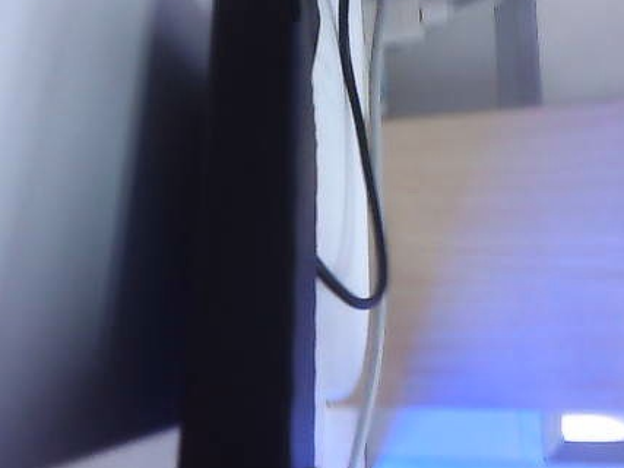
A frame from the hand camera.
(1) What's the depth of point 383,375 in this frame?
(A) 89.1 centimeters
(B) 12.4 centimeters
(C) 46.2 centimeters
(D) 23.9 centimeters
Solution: C
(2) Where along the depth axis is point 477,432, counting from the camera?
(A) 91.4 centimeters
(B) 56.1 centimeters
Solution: B
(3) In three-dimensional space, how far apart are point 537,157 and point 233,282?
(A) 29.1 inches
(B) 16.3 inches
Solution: B
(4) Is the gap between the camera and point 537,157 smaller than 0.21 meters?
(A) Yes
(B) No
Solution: B
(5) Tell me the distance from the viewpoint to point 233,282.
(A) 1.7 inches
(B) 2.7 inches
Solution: B
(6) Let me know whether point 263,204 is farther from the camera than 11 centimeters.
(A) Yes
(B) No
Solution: B
